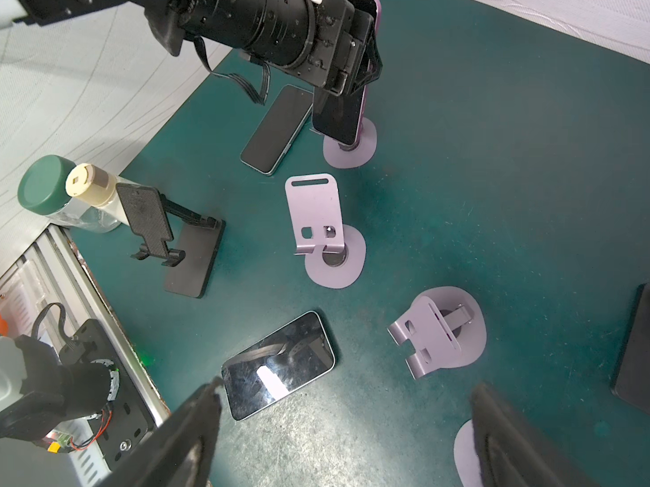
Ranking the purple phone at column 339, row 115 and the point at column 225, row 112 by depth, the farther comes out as the point at column 225, row 112.
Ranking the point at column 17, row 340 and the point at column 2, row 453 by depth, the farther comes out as the point at column 2, row 453.
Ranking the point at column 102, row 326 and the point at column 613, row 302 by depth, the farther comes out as the point at column 102, row 326.
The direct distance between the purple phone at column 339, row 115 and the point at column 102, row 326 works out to 464 mm.
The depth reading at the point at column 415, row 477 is 313 mm.
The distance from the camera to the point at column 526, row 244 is 335 mm.
